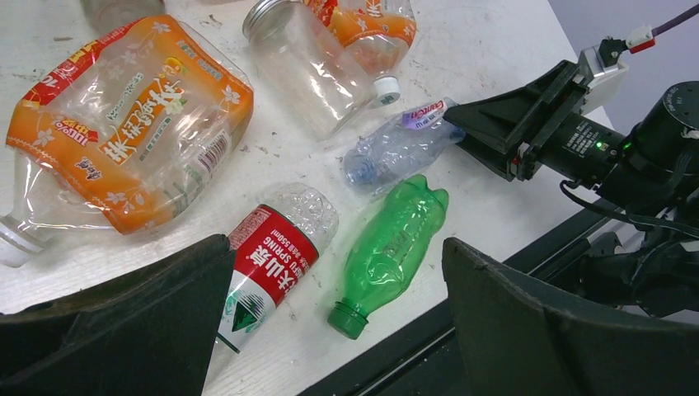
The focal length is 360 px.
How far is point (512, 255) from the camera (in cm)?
43.7
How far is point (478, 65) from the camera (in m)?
0.500
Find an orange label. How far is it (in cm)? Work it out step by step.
Location: (96, 129)
Endpoints: (76, 190), (192, 39)
Size in pixels = sqrt((192 - 76)^2 + (190 - 39)^2) = 190 px
Real size ≈ 13.4 cm
Depth = focal length * real size / size in pixels = 360 * 13.4 / 190 = 25.4 cm
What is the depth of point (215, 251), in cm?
12.9
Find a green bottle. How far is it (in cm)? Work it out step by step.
Location: (389, 249)
Endpoints: (341, 332), (427, 188)
Size in pixels = sqrt((427 - 341)^2 + (332 - 188)^2) = 168 px
Real size ≈ 15.3 cm
Depth = focal length * real size / size in pixels = 360 * 15.3 / 168 = 32.8 cm
